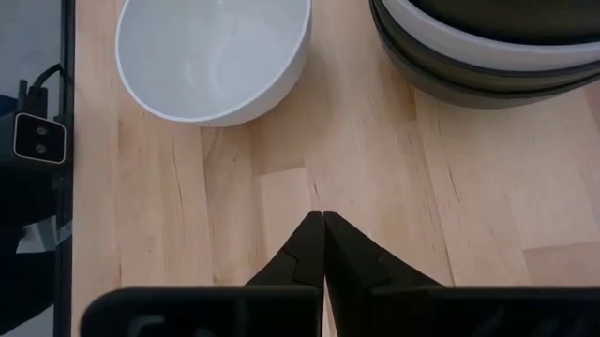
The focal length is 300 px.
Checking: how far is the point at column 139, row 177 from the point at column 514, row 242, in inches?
Just about 12 in.

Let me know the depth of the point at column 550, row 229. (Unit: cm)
Roughly 20 cm from the viewpoint.

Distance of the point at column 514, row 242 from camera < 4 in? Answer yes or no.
No

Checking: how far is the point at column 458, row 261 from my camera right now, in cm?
Maybe 21 cm.

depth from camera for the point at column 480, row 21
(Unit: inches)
The depth is 5 in.

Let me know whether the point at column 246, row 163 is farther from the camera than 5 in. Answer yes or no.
Yes

